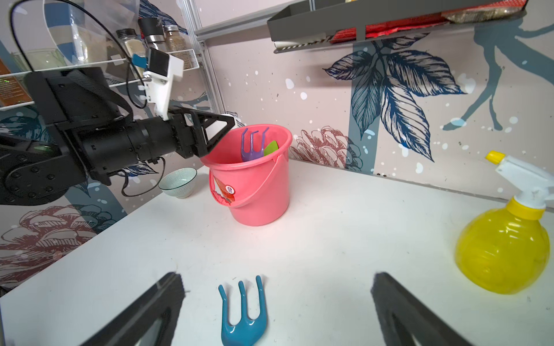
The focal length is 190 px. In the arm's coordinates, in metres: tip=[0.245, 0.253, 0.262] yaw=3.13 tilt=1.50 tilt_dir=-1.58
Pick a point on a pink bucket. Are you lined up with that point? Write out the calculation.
Pink bucket: pixel (257, 195)
Spot straight below the gripper: below the picture
Offset right in the picture ≈ -0.059 m
Offset up in the picture ≈ 0.258 m
Picture right, in the arm's axes = (cos(yaw), sin(yaw)) = (cos(3.13), sin(3.13)) = (-1.000, 0.012)
Picture up, in the arm's axes = (-sin(yaw), cos(yaw)) = (-0.012, -1.000)
Move = offset right × picture right + offset up × picture up = -0.059 × (-1.000, 0.012) + 0.258 × (-0.012, -1.000) = (0.056, -0.259) m
Goal = tip + move = (0.245, 0.253) + (0.056, -0.259) = (0.301, -0.006) m
Length of the move = √(0.056² + (-0.259)²) = 0.265 m
Lined up (within 0.02 m)? 0.265 ≥ 0.02, so no
